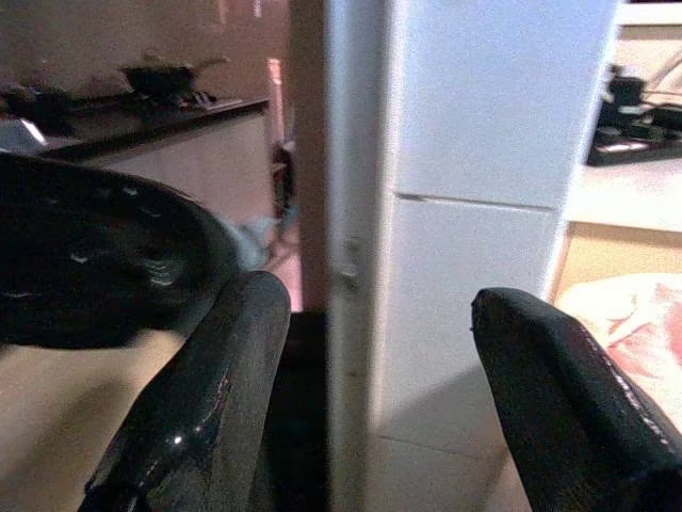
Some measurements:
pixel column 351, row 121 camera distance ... 33.6 centimetres
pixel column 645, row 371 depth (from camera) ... 43.7 centimetres
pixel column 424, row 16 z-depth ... 28.0 centimetres
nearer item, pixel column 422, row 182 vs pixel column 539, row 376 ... pixel column 539, row 376
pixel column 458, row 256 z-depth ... 36.0 centimetres
